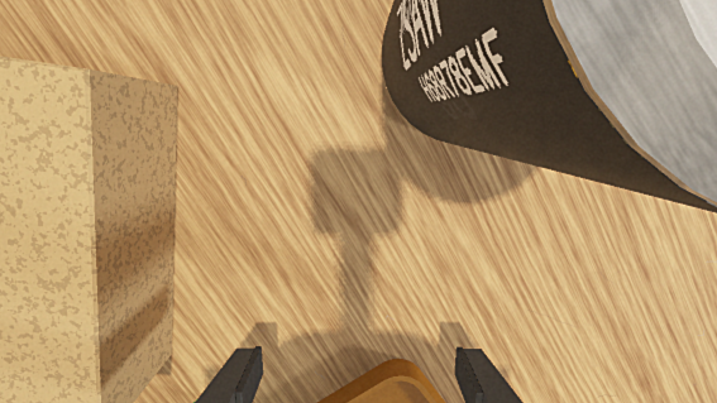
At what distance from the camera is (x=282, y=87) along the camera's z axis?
0.138 metres

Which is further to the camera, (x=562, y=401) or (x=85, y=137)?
(x=562, y=401)

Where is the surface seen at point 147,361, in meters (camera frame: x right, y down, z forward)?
(-0.086, 0.065, 0.142)

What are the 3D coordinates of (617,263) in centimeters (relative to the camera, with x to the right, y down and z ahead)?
(11.3, 2.7, 15.6)

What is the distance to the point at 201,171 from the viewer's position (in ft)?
0.477

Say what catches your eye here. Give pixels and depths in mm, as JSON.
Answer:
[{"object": "box", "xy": [57, 243], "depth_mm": 101}, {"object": "can", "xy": [589, 80], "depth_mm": 26}]

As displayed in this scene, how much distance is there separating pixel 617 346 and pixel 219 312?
0.184 metres

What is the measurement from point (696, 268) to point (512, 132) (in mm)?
172

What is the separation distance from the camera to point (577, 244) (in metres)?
0.154

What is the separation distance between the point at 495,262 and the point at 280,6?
0.441 feet

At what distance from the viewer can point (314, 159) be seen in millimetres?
145

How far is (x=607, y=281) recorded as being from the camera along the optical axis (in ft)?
0.519

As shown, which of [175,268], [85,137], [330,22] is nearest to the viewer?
[85,137]

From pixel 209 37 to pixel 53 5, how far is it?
0.189ft

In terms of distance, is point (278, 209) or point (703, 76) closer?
point (703, 76)

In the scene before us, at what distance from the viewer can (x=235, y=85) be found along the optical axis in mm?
138

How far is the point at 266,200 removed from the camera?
148 mm

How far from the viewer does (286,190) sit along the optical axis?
0.148 metres
